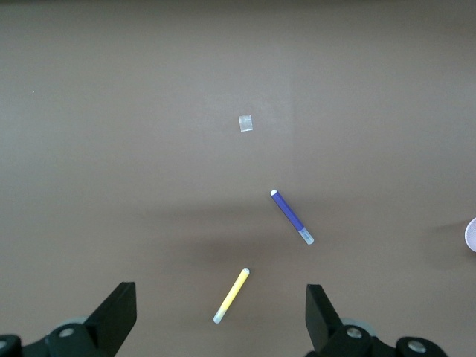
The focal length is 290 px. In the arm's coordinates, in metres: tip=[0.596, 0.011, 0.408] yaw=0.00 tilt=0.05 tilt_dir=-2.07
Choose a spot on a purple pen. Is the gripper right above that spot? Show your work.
Purple pen: pixel (277, 196)
Going straight down, the gripper lands at: (240, 185)
Gap right in the image ≈ 0.073 m
Gap up in the image ≈ -0.023 m
Image right, in the arm's axes = (cos(yaw), sin(yaw)) = (cos(0.00), sin(0.00)) = (1.000, 0.000)
Image up, in the arm's axes = (-sin(yaw), cos(yaw)) = (0.000, 1.000)
Move = gap right × image right + gap up × image up = 0.073 × (1.000, 0.000) + (-0.023) × (0.000, 1.000) = (0.073, -0.023) m
New position = tip + move = (0.596, 0.011) + (0.073, -0.023) = (0.669, -0.012) m
Length of the move = √(0.073² + (-0.023)²) = 0.077 m
Lined up (within 0.02 m)? 0.077 ≥ 0.02, so no
